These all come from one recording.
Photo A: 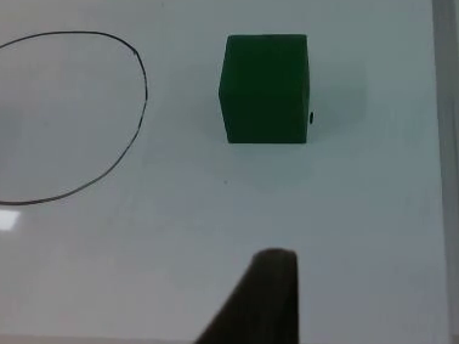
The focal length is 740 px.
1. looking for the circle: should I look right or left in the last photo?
left
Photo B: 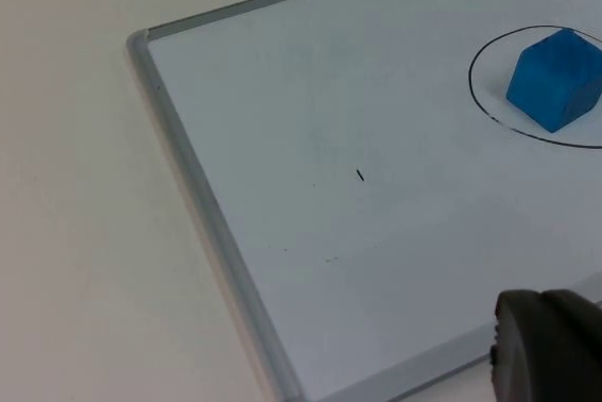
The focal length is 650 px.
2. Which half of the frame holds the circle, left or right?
right
